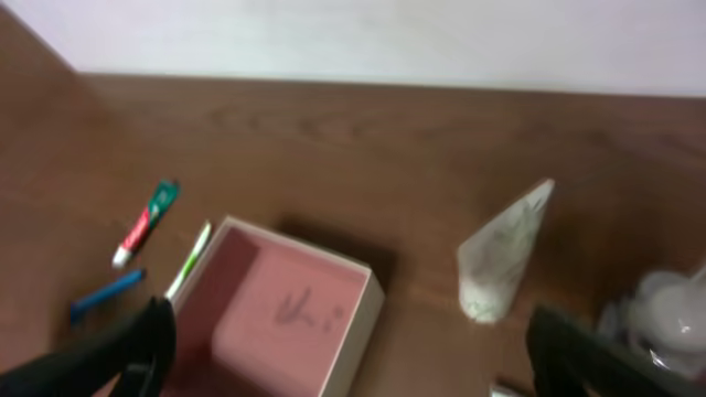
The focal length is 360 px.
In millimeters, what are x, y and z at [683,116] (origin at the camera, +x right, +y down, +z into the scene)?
(419, -101, 446)

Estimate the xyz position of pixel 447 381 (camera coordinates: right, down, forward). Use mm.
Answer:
(98, 186, 359)

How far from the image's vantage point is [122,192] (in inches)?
24.42

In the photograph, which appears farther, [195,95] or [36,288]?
[195,95]

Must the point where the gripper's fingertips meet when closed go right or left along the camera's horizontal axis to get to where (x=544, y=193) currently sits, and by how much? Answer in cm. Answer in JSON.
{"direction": "right", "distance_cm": 12.3}

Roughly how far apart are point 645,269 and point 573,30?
0.942 ft

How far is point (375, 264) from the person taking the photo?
1.451 feet

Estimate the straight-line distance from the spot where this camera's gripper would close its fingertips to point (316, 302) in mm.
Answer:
355

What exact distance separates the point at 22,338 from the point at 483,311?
63.0 cm

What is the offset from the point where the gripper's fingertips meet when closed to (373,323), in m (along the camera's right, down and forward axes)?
(0.027, 0.107, 0.305)

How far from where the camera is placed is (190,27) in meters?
0.632

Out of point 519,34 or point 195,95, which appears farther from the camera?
point 195,95

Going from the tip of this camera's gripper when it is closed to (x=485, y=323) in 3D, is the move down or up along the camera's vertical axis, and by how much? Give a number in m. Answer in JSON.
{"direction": "down", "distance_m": 0.099}

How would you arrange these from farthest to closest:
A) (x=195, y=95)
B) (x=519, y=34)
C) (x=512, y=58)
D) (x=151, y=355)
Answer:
(x=195, y=95) > (x=512, y=58) > (x=519, y=34) > (x=151, y=355)

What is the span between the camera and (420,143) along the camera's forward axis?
0.520 metres

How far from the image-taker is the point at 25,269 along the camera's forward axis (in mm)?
581

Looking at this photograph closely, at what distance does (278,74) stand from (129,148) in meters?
0.319

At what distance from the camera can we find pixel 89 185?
65.0cm

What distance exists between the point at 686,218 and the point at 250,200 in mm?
538

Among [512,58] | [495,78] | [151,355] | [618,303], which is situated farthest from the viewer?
[495,78]

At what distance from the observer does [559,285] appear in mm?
380

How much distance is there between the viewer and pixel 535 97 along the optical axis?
0.514 meters

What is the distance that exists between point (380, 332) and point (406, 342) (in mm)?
31

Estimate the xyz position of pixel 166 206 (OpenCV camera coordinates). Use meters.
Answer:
(-0.294, 0.016, 0.570)

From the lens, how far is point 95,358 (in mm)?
67

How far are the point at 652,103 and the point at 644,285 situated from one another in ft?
1.045

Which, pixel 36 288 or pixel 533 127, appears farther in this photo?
pixel 36 288
